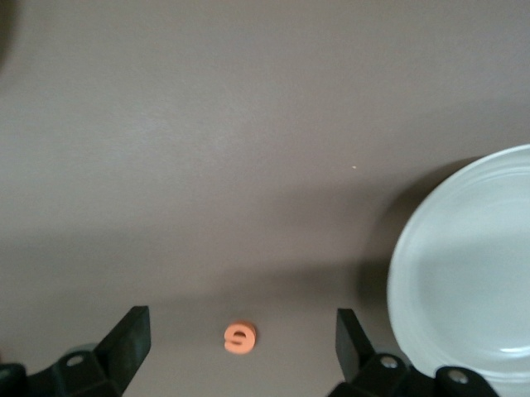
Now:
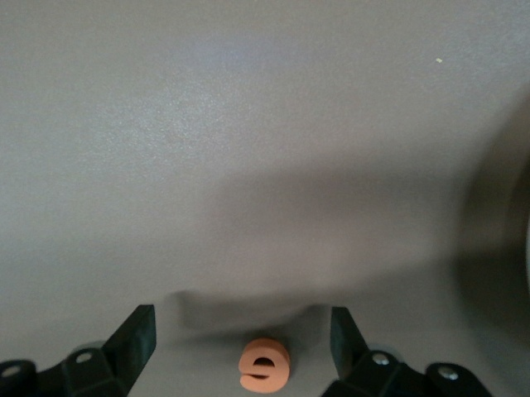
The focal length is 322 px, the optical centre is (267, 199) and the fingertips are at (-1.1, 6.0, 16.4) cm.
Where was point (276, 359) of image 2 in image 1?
[247, 332]
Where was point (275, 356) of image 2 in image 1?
[246, 330]
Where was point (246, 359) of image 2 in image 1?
[229, 332]
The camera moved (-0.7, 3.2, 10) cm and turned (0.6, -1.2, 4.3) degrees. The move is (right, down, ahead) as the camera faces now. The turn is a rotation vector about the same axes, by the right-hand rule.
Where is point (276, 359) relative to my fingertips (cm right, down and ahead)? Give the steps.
In image 1: (247, 332)
Lens distortion: small
Without the rotation = (247, 332) rotated by (-0.6, 1.2, -4.3) degrees = (264, 337)
Shift in y = 337 − 359 = -22 px
Pixels from centre = 337 − 199 = 138 px
Depth = (focal length × move down − pixels from centre × move ahead) ÷ shift = (322 × 3.2 − 138 × 10) ÷ (-22) = (1030.4 − 1380) ÷ (-22) = -349.6 ÷ (-22) = 15.9 cm
Right of the camera = (x − centre x) × depth ÷ focal length = (276 − 267) × 15.9 ÷ 322 = 0.4 cm
Down from the camera = (y − centre y) × depth ÷ focal length = (359 − 199) × 15.9 ÷ 322 = 7.9 cm
Offset = (right, down, depth) − fingertips = (0.4, 7.9, 15.9) − (-1.1, 6.0, 16.4) = (1.5, 1.9, -0.5) cm
Between the fingers? no
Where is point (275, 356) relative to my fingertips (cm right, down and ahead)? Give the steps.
In image 1: (246, 330)
Lens distortion: small
Without the rotation = (246, 330) rotated by (-0.6, 1.2, -4.3) degrees = (263, 335)
Shift in y = 335 − 356 = -21 px
Pixels from centre = 335 − 199 = 136 px
Depth = (focal length × move down − pixels from centre × move ahead) ÷ shift = (322 × 3.2 − 136 × 10) ÷ (-21) = (1030.4 − 1360) ÷ (-21) = -329.6 ÷ (-21) = 15.7 cm
Right of the camera = (x − centre x) × depth ÷ focal length = (275 − 267) × 15.7 ÷ 322 = 0.4 cm
Down from the camera = (y − centre y) × depth ÷ focal length = (356 − 199) × 15.7 ÷ 322 = 7.7 cm
Offset = (right, down, depth) − fingertips = (0.4, 7.7, 15.7) − (-1.1, 6.0, 16.4) = (1.5, 1.7, -0.7) cm
Between the fingers? maybe
